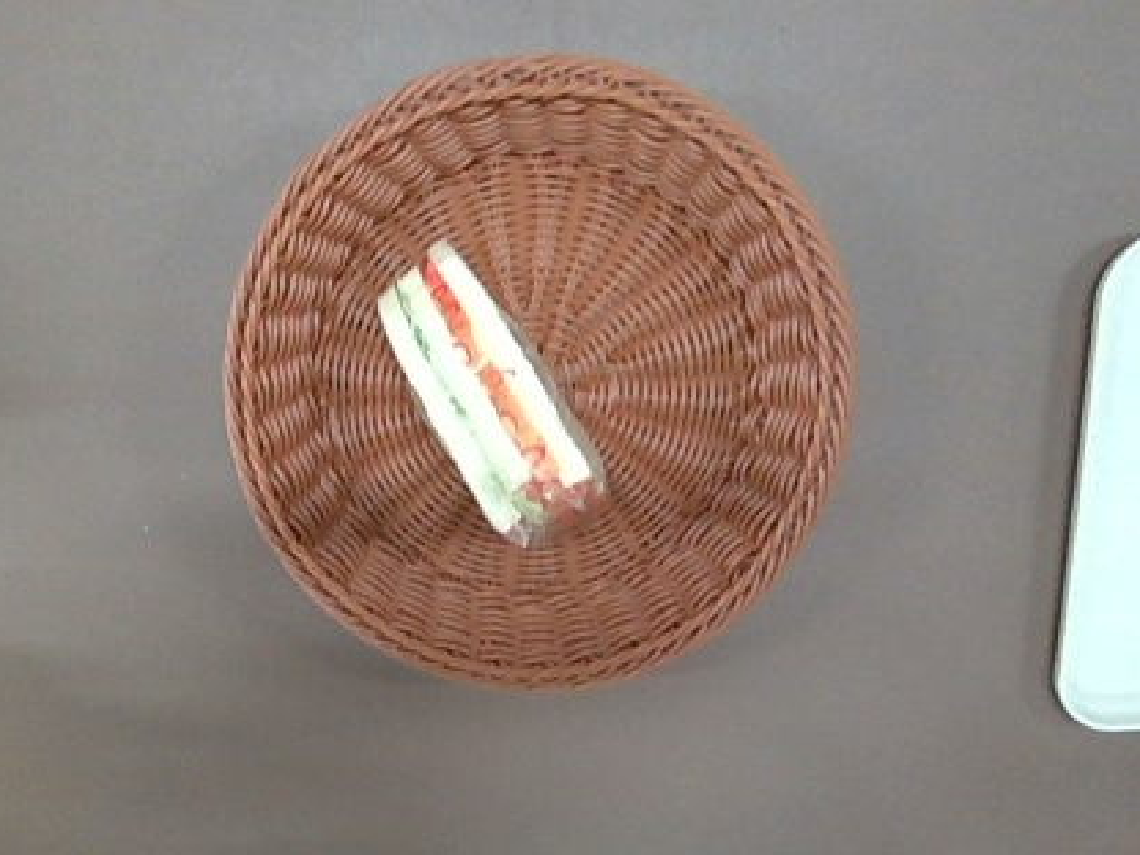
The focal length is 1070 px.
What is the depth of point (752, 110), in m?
0.509
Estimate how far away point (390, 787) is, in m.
0.618
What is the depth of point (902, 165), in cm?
51.3
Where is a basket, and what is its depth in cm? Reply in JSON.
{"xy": [639, 234], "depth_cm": 51.2}
